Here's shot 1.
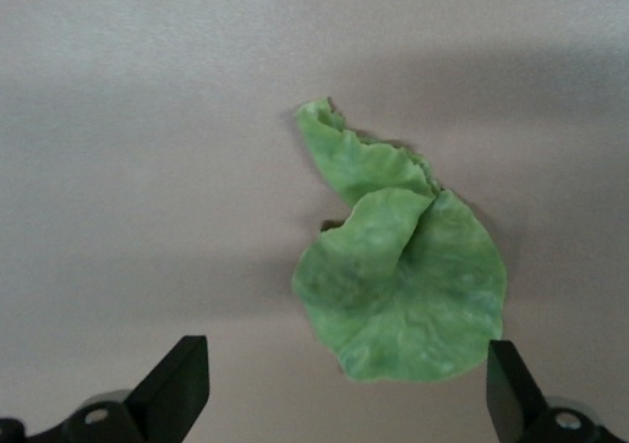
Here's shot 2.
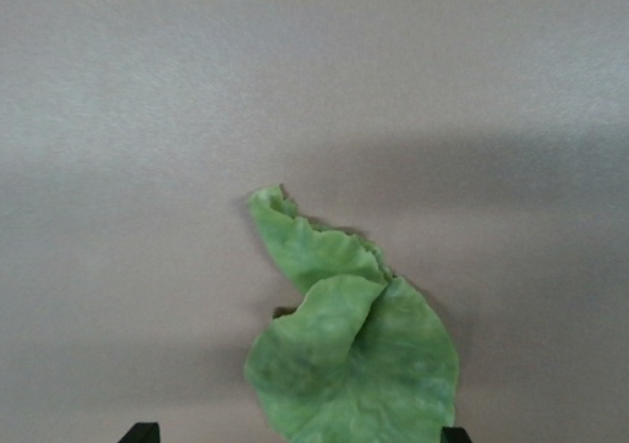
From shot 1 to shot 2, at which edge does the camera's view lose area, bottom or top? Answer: bottom
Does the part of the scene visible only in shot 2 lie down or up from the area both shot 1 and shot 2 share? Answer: up
